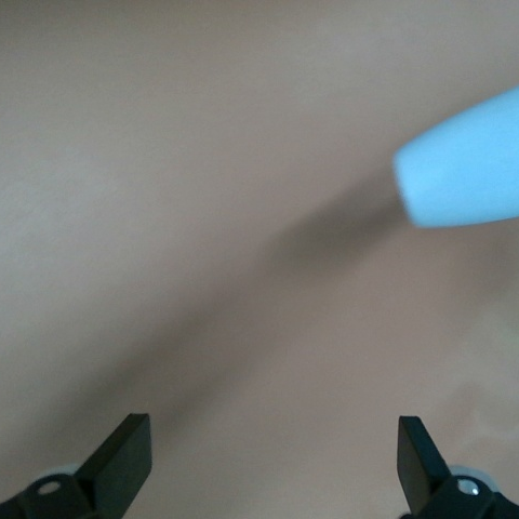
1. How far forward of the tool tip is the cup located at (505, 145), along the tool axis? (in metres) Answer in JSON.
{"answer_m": 0.133}
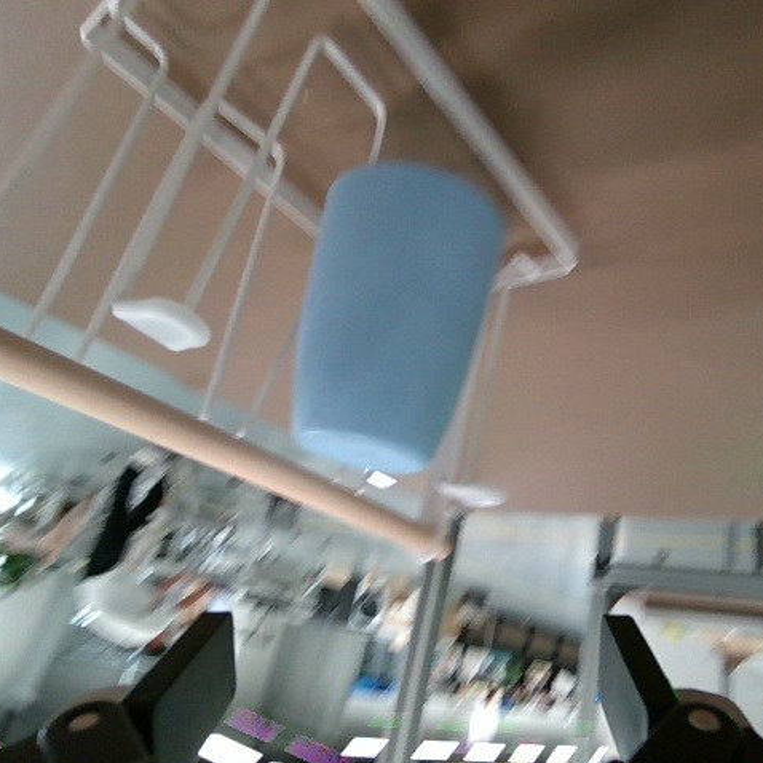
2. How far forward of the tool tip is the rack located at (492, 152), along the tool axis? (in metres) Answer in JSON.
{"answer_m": 0.140}
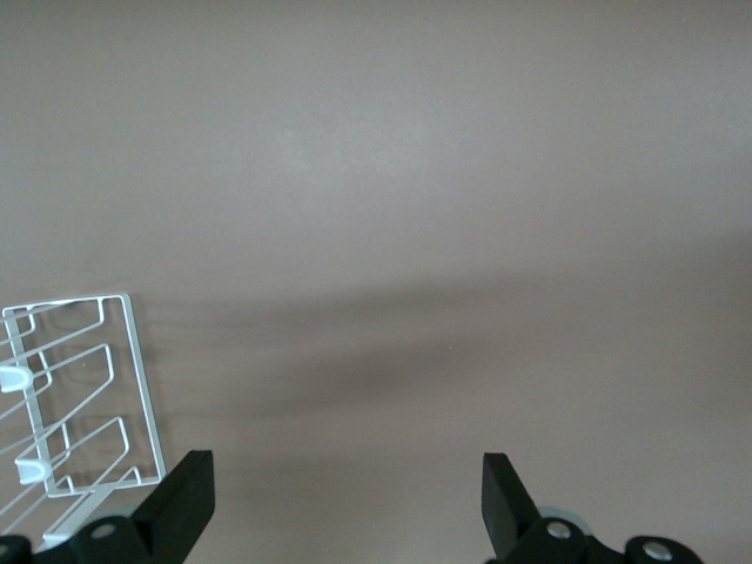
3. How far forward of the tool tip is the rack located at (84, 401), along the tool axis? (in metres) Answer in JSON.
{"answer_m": 0.307}
